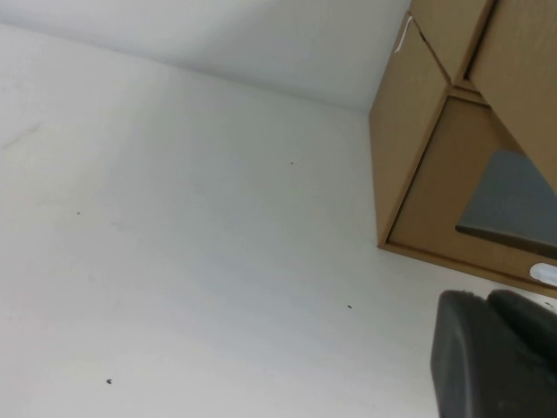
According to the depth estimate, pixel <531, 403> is 7.6 cm from the camera.
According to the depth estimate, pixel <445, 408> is 10.9 cm from the camera.
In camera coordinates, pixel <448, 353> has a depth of 10.7 cm.
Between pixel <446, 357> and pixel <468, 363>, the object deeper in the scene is pixel <446, 357>.
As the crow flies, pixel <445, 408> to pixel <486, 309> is 2.2 cm.
